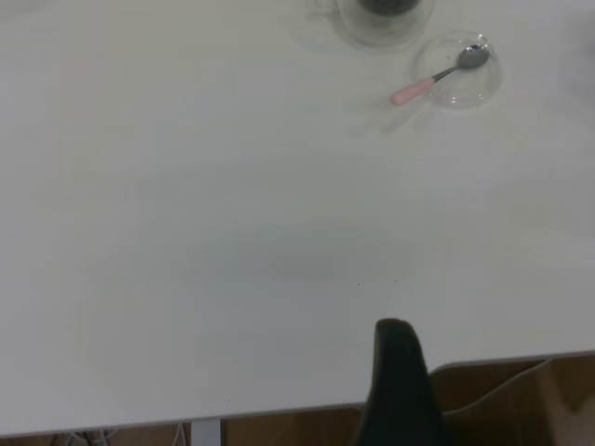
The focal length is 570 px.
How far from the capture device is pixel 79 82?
58.8 cm

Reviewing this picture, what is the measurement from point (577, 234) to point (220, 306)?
0.316 m

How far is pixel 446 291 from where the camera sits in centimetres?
48.3

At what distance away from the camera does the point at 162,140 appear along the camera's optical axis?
55.6 centimetres

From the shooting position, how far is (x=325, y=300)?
1.581 ft

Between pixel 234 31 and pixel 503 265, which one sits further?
pixel 234 31

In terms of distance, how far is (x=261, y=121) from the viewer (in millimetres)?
563

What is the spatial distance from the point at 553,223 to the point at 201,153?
329 millimetres

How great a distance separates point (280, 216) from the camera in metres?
0.517

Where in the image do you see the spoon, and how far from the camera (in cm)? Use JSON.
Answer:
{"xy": [437, 79], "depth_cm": 57.5}

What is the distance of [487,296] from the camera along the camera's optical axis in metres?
0.480

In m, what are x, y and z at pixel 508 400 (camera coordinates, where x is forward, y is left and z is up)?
(1.244, -0.442, -0.369)

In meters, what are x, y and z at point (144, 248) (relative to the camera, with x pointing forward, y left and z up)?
(0.507, 0.141, -0.017)

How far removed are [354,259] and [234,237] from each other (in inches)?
4.28

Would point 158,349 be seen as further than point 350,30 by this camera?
No

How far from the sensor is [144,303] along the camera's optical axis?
0.485 m

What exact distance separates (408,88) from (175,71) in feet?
0.785
